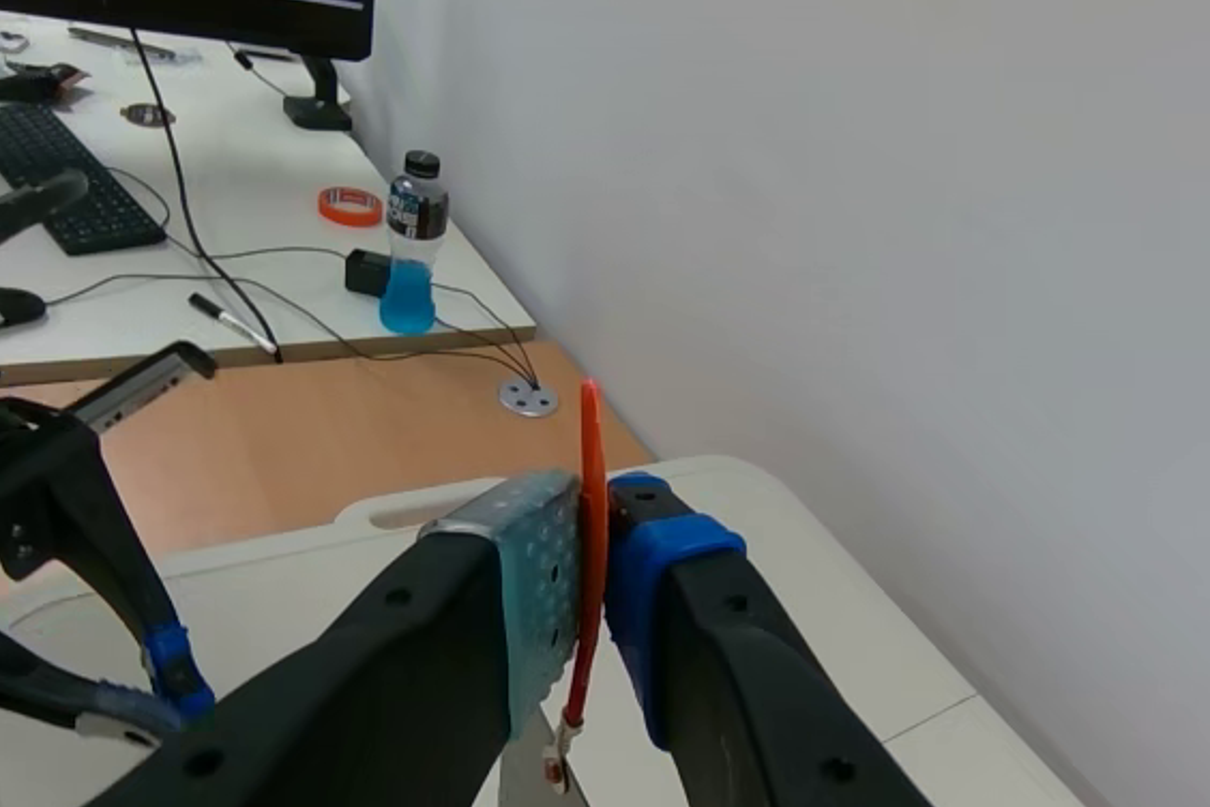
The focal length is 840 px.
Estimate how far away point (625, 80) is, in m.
0.938
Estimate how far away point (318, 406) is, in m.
0.935
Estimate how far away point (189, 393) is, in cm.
89.2
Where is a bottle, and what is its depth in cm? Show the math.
Location: (419, 202)
Opposite edges: (409, 334), (421, 152)
Size in the image = √((421 − 409)² + (334 − 152)²) = 182 px
Actual size ≈ 22.8 cm
Distance = focal length × actual size ÷ size in the image = 840 × 22.8 ÷ 182 = 105.2 cm
